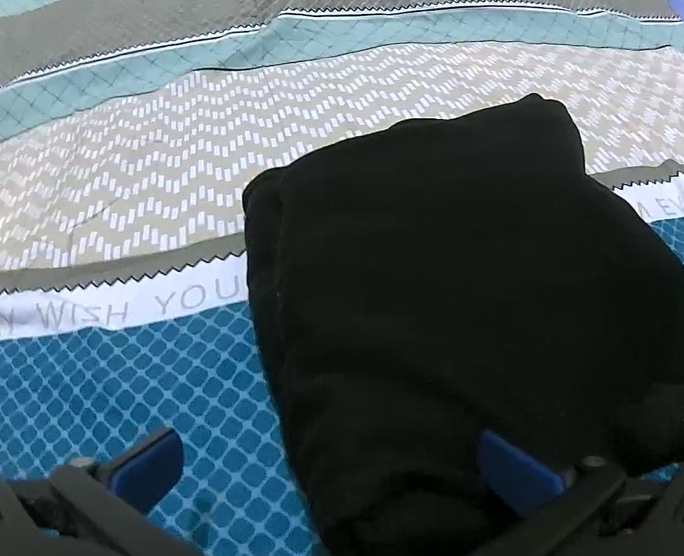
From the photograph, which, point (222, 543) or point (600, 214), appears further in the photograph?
point (600, 214)

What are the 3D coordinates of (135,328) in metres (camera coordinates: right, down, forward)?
(-0.114, 0.026, 0.244)

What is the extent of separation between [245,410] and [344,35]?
0.44 m

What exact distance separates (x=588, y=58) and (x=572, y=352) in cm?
46.6

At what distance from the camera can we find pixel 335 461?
0.469 ft

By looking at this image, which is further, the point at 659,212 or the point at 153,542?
the point at 659,212

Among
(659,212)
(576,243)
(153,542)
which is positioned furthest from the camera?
(659,212)

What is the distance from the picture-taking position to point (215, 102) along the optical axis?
0.41 m

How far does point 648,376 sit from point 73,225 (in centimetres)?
35.0

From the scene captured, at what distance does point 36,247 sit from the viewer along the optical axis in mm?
278

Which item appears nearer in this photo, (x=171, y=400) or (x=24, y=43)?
(x=171, y=400)

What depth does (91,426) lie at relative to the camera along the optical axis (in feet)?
0.66

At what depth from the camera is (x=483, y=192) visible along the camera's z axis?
0.684 feet

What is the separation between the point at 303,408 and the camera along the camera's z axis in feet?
0.52

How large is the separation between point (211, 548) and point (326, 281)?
4.67 inches

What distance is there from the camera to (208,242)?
28.6cm

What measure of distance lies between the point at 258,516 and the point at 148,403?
7.9 centimetres

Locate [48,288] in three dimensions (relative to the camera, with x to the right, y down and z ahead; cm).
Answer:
(-18.5, 0.2, 25.8)

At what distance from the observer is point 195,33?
47.9 centimetres

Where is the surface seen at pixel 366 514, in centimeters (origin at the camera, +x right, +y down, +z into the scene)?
(0.8, 7.1, 13.1)

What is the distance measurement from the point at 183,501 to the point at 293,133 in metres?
0.28

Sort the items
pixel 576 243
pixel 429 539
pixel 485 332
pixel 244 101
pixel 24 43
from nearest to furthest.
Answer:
pixel 429 539
pixel 485 332
pixel 576 243
pixel 244 101
pixel 24 43

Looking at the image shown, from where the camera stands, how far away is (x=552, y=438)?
0.14m
